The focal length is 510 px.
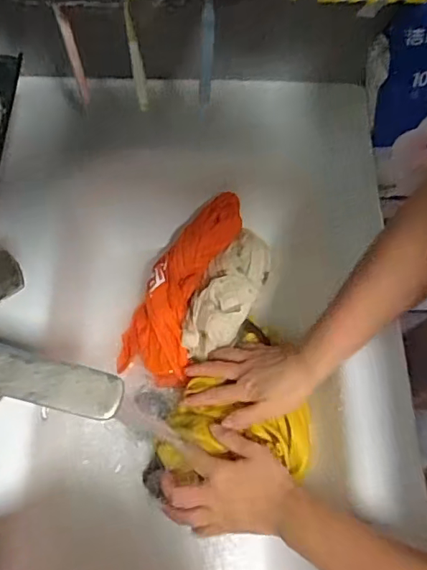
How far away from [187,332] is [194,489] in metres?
0.189

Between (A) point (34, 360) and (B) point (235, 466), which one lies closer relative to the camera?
(A) point (34, 360)

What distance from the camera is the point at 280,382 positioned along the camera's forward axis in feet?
1.734

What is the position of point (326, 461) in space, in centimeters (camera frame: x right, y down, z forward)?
(11.1, 17.4, 51.6)

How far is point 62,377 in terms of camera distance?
387 millimetres

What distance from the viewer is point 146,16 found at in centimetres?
46.1

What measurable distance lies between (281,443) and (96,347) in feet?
0.873

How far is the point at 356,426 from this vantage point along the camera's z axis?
0.528 meters

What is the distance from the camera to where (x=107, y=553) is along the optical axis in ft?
2.880

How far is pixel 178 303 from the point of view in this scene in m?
0.639

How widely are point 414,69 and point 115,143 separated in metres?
0.373

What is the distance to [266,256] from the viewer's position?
2.269 feet

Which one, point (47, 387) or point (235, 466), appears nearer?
point (47, 387)

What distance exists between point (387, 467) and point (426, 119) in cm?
40.2

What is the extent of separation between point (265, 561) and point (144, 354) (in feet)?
0.873

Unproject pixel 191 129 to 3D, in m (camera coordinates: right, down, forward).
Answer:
(-0.031, -0.212, 0.694)

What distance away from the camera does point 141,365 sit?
645mm

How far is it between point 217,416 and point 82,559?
0.477 meters

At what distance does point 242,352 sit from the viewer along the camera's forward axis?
603 millimetres

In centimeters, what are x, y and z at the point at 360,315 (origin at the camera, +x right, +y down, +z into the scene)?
(13.3, 2.7, 47.2)
